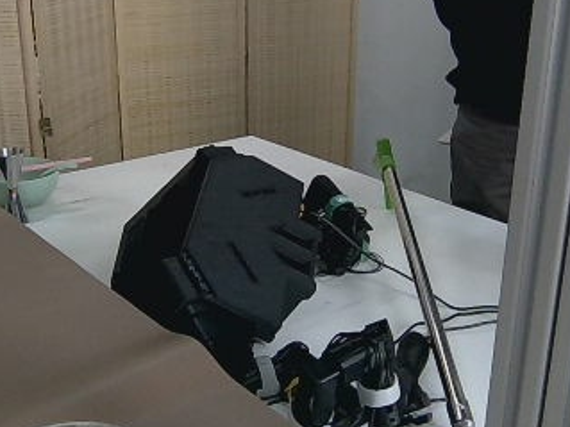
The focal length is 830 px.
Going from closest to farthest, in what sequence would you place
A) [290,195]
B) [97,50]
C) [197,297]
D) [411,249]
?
[197,297], [290,195], [411,249], [97,50]

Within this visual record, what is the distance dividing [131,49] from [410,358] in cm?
156.4

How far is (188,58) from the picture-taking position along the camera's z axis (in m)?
2.300

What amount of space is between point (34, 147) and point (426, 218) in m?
0.968

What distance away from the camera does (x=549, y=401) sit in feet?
1.322

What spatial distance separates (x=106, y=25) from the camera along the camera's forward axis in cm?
213.3

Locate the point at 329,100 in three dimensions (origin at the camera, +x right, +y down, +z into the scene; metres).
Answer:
(0.140, -0.357, 2.616)

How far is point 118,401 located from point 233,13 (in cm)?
182.9

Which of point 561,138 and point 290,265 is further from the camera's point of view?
point 290,265

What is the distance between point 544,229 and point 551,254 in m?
0.012

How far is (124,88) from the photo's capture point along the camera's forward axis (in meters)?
2.216

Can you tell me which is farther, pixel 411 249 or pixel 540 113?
pixel 411 249

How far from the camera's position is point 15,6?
175.8 cm

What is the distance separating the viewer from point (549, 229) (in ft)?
1.249

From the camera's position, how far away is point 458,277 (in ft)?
3.690

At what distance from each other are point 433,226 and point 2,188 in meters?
0.684

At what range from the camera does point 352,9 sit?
256.3 cm

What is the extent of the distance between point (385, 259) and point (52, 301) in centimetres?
51.6

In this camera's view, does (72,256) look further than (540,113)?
Yes

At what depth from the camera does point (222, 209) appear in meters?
0.897

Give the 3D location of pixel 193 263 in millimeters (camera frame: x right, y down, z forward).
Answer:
(-91, 50, 822)

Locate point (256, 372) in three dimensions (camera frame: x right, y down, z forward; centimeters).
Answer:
(-2.9, 15.9, 83.0)

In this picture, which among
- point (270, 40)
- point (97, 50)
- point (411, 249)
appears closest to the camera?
point (411, 249)
